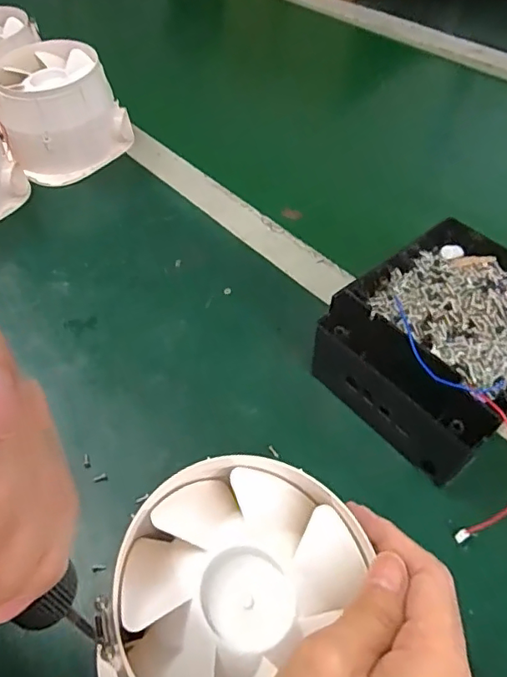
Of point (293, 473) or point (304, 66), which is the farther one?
point (304, 66)

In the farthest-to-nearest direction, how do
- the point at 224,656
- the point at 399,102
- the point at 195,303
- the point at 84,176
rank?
the point at 399,102
the point at 84,176
the point at 195,303
the point at 224,656

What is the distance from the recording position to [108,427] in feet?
1.257

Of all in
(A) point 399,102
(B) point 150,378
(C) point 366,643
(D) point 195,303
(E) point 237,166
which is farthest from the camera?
(E) point 237,166

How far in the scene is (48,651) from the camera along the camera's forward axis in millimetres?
297

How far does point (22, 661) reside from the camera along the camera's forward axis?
11.54 inches

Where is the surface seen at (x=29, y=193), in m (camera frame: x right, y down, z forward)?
(-0.237, -0.154, 0.529)

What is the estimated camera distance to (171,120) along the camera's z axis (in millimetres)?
1154

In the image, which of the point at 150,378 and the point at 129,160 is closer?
the point at 150,378

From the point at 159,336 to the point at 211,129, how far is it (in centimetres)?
80.7

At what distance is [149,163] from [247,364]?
0.911ft

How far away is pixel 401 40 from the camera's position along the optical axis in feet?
2.496

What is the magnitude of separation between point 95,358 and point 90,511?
121 millimetres

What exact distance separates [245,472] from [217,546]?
0.120 feet

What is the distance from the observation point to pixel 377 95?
32.40 inches

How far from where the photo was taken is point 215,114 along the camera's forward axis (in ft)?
3.555

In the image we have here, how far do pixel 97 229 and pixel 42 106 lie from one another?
0.133 m

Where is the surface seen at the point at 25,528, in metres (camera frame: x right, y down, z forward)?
(-0.061, 0.050, 0.141)

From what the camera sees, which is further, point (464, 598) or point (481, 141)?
point (481, 141)

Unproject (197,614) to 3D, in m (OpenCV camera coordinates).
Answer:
(-0.026, 0.119, 0.248)

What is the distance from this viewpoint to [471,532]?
0.344 metres

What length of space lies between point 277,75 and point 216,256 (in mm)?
624

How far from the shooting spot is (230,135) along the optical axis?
1.084m
